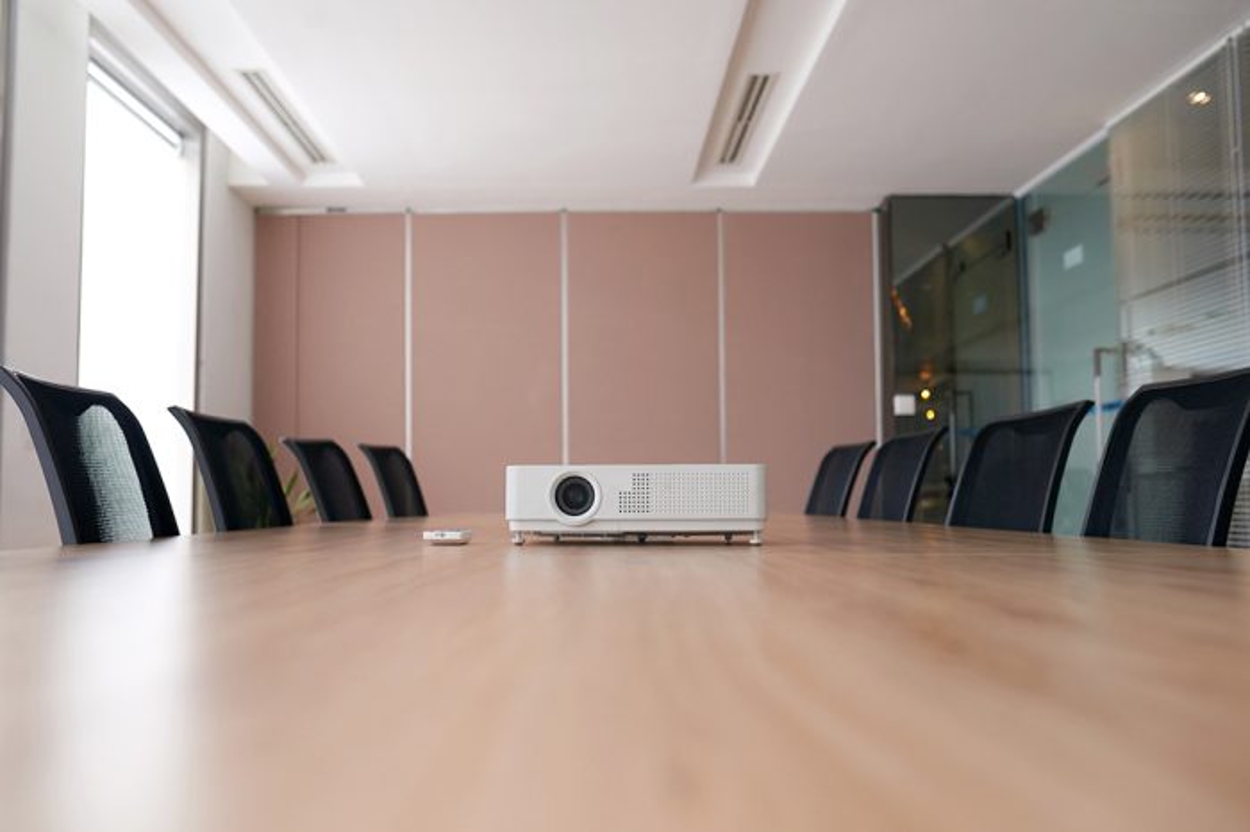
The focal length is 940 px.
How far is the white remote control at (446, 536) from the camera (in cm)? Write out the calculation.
Edge pixels: (421, 537), (471, 537)
Actual size parallel to the image plane ~ 7.7 cm
Size in pixels = 471 - 421 = 50 px
Depth = focal length * actual size / size in pixels = 940 * 7.7 / 50 = 144.8 cm
